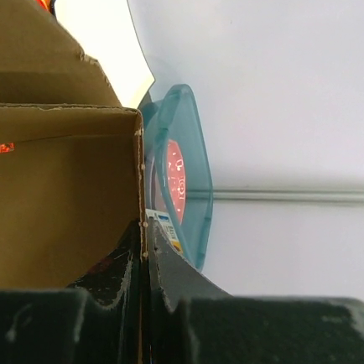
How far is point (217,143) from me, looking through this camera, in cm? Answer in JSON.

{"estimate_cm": 74.8}

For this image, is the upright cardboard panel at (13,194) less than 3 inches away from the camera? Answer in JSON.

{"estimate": false}

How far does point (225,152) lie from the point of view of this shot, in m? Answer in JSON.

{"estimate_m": 0.762}

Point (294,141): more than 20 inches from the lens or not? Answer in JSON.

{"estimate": true}

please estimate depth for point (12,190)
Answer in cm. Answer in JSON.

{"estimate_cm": 16.4}

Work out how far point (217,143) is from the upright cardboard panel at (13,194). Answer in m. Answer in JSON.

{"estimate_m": 0.615}

